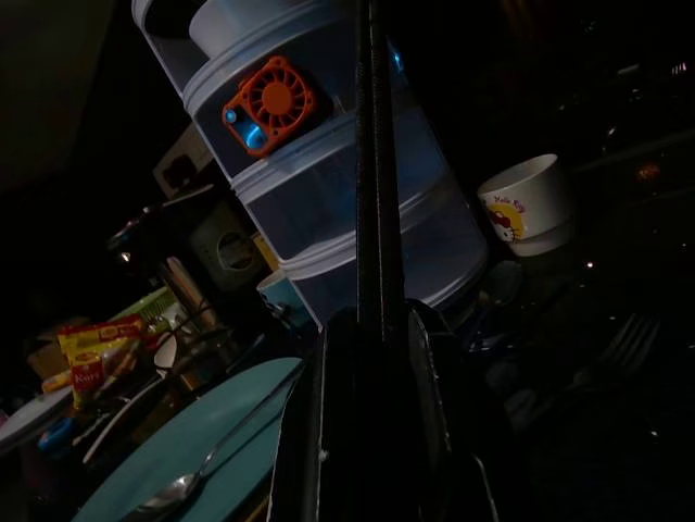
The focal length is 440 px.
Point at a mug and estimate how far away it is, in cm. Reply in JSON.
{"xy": [527, 200], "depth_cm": 42.4}
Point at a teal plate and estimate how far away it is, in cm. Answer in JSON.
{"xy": [175, 451], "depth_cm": 37.4}
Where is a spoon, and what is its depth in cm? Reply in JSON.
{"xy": [175, 494], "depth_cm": 28.4}
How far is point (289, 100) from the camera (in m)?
0.394
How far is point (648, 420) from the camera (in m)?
0.212
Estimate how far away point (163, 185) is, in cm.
105.3
